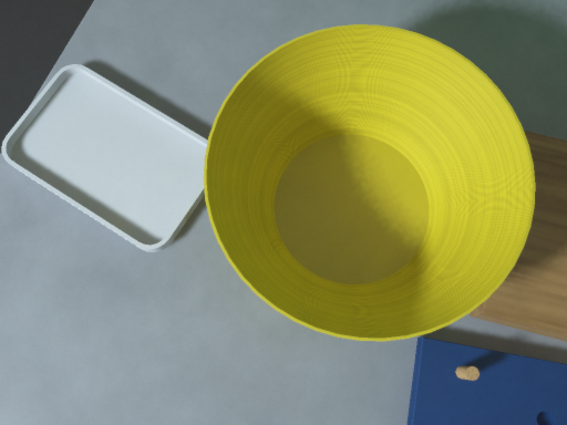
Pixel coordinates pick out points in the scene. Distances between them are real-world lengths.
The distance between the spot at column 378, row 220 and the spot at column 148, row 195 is 175 mm.
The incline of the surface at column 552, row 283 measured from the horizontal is 0 degrees.
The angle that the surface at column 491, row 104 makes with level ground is 67 degrees.
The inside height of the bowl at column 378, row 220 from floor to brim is 85 mm.
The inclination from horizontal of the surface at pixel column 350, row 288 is 61 degrees.
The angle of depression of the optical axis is 76 degrees.
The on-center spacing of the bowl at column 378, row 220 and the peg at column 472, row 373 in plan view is 140 mm.
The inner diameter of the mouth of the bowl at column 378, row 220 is 198 mm.
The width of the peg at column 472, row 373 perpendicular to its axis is 9 mm.
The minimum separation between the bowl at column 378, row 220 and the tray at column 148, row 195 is 38 mm.
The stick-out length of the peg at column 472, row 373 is 21 mm.
